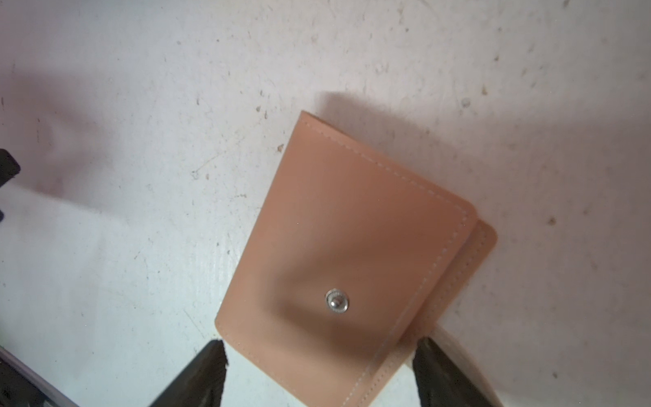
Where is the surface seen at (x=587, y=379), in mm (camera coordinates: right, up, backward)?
(86, -54, -92)

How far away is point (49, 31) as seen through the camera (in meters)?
0.180

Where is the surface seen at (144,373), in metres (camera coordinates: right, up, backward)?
(-0.126, -0.111, -0.191)

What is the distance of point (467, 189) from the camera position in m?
0.098

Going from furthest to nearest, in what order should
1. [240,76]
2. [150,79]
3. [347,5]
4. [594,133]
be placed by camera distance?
[150,79] → [240,76] → [347,5] → [594,133]

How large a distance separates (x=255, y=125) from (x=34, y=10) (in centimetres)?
20.0

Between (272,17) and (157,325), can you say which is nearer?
(272,17)

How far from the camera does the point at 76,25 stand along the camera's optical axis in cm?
16.7

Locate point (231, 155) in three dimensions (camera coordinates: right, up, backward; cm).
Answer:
(-4.6, 2.2, -13.2)

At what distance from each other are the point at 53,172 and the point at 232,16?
0.188 meters

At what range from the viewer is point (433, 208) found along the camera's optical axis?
89mm

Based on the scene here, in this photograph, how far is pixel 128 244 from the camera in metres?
0.175

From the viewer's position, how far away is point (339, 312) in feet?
0.357

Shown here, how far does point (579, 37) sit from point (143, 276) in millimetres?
231

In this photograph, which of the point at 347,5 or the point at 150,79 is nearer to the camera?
the point at 347,5

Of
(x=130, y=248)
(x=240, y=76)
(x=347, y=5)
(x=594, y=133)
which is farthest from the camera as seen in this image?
(x=130, y=248)

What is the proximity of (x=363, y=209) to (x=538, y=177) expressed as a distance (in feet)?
0.187

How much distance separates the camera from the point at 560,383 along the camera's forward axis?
0.095 meters

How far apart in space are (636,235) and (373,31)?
0.339ft

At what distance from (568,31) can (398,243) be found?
78mm

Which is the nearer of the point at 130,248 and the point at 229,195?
the point at 229,195

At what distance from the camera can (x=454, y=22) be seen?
0.091 meters

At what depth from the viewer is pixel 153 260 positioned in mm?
168
